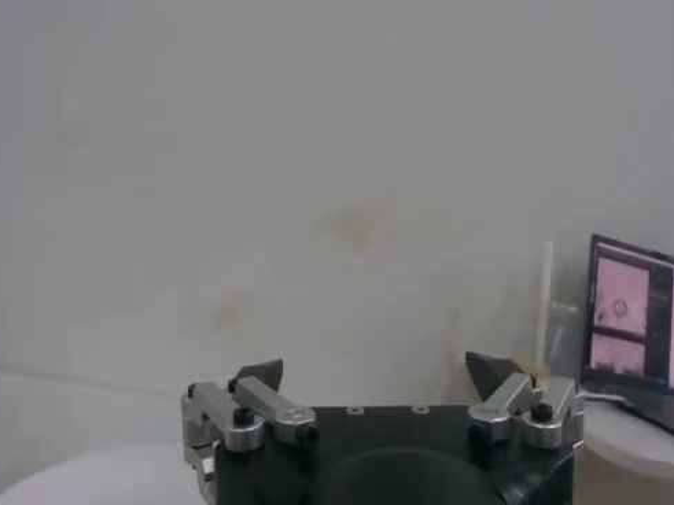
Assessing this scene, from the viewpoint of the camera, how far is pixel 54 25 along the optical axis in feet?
2.21

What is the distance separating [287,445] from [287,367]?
595 millimetres

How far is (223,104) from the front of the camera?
0.69 meters

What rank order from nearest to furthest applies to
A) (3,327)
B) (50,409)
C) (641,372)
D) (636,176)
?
1. (50,409)
2. (3,327)
3. (641,372)
4. (636,176)

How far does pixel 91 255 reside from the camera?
665mm

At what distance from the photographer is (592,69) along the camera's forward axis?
2.641ft

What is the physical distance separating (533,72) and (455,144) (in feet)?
0.66

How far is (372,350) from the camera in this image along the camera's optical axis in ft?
2.46

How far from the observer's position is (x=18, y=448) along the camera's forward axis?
1.557ft

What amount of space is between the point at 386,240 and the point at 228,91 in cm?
33.7

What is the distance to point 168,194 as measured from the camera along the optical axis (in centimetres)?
68.2

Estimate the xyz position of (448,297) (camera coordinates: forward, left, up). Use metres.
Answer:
(0.769, -0.191, -0.077)

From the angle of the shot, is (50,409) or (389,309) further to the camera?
(389,309)

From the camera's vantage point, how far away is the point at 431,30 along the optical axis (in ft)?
2.45

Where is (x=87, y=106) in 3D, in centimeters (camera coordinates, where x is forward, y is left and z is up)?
(67.7, 36.5, 21.4)

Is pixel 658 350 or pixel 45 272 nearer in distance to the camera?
pixel 45 272

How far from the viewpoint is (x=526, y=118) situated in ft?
2.57

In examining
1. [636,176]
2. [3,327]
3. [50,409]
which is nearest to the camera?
[50,409]

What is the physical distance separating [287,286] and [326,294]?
0.06 metres

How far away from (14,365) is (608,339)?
2.964 ft

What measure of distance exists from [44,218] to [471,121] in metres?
0.68

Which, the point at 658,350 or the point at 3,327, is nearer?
the point at 3,327

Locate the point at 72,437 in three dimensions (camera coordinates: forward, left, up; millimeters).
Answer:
(516, 299, -209)
